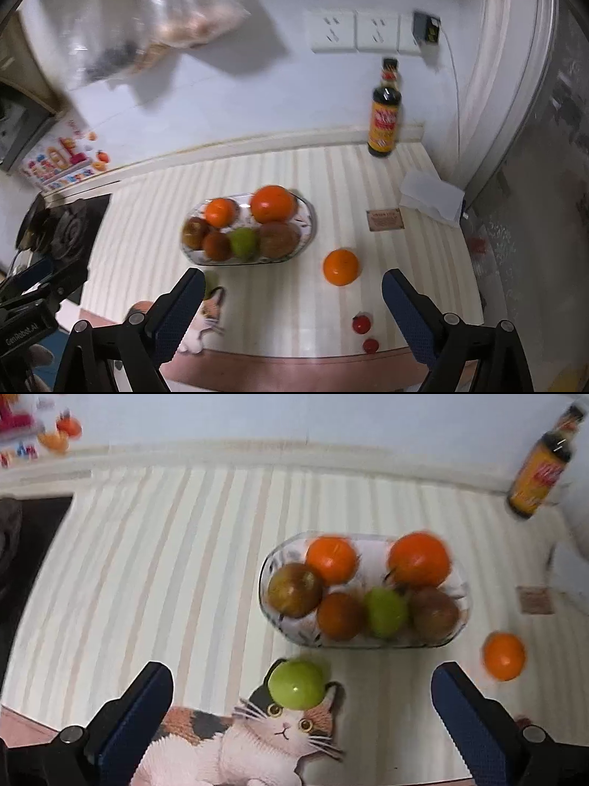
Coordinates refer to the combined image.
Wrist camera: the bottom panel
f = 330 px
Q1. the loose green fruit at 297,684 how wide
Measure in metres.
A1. 0.063 m

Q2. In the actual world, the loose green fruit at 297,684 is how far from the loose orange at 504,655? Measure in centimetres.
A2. 25.8 cm

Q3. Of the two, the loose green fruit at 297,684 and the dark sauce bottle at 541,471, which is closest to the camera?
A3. the loose green fruit

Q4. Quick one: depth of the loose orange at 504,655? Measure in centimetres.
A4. 34.4 cm

